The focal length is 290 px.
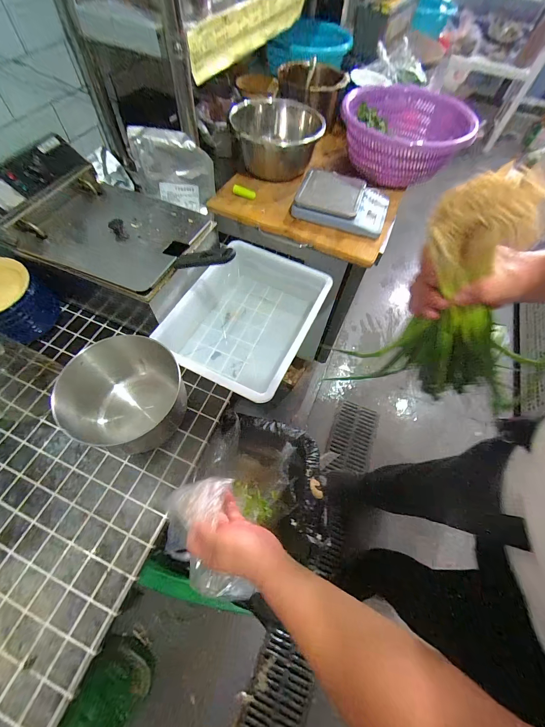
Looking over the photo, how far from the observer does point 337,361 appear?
4.992 ft

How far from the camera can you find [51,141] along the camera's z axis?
601 mm

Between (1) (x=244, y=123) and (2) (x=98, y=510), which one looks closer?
(2) (x=98, y=510)

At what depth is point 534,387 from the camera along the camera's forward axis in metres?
0.40

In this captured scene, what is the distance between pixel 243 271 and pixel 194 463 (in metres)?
0.47

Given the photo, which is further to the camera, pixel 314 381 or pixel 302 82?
pixel 314 381

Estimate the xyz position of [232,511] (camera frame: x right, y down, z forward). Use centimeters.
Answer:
(-6.5, 23.8, 46.3)

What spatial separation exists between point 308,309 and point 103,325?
499mm

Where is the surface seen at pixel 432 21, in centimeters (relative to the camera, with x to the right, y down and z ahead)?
(80.9, -172.9, 146.1)

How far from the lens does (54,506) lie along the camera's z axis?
0.51 meters

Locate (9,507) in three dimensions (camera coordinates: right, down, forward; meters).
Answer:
(-0.463, 0.253, 0.507)

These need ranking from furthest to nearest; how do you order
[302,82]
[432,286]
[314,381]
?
[314,381]
[302,82]
[432,286]

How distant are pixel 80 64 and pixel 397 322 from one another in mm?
1569

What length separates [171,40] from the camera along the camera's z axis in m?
0.51

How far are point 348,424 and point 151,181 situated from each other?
119.6 centimetres

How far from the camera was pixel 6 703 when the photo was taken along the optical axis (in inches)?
15.56

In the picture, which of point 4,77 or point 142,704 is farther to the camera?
point 142,704

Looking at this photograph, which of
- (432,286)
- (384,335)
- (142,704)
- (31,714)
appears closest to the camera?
(432,286)

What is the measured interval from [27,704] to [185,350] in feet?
1.86

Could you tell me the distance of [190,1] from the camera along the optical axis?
1.794 feet

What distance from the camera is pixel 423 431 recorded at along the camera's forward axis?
1.32 m

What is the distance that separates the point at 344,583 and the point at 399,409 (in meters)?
0.75

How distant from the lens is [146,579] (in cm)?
60.2
